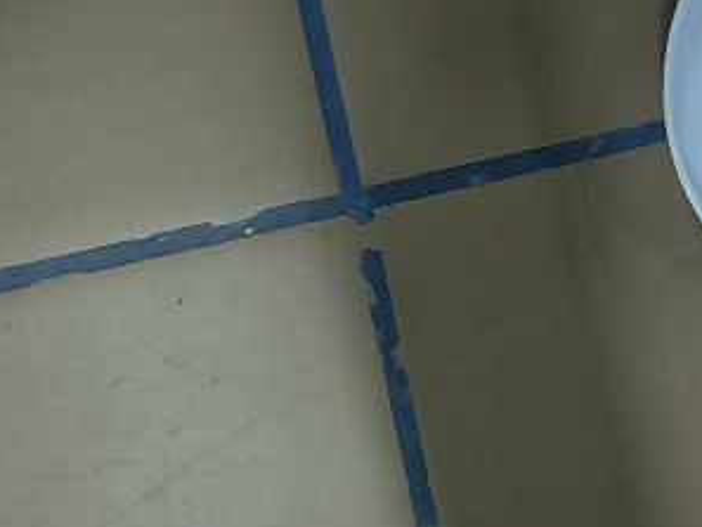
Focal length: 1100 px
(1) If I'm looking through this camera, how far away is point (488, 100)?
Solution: 46.8 cm
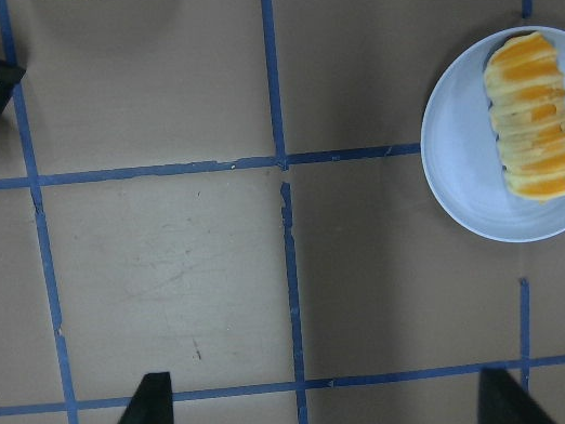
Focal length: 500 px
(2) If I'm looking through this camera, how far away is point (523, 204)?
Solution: 50.2 cm
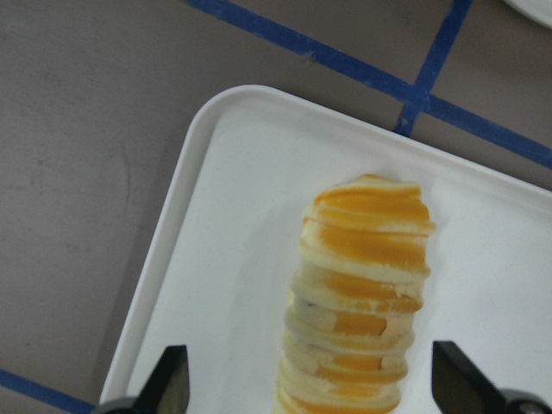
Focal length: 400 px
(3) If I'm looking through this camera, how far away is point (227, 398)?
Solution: 23.3 cm
